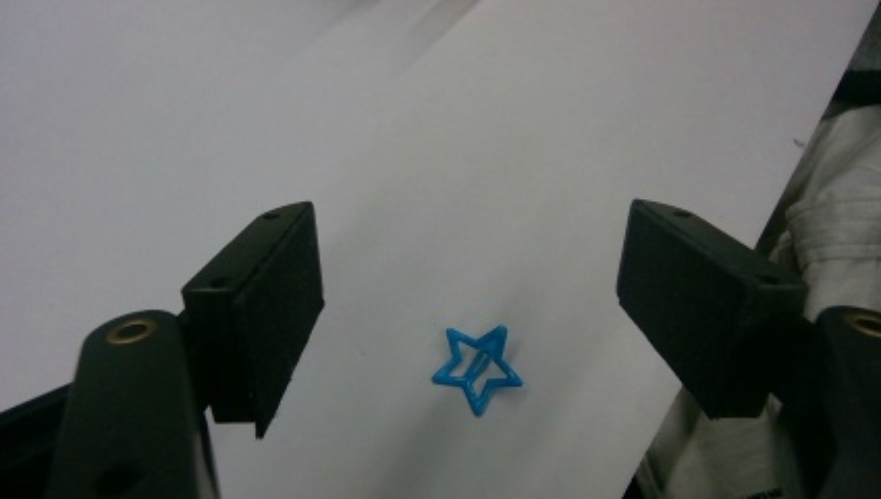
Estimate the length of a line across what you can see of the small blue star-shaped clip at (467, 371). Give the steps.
Physical size ≈ 2.8 cm
Opposite edges: (432, 374), (511, 368)
Apparent size = √((511 - 432)² + (374 - 368)²) = 79 px
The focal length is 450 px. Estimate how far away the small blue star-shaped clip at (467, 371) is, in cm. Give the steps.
Depth = focal length · physical size / apparent size = 450 · 2.8 / 79 = 15.9 cm
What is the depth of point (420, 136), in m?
0.208
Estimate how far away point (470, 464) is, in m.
0.150
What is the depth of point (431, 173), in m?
0.200
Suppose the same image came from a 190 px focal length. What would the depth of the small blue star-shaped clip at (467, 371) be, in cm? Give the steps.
Depth = focal length · physical size / apparent size = 190 · 2.8 / 79 = 6.7 cm
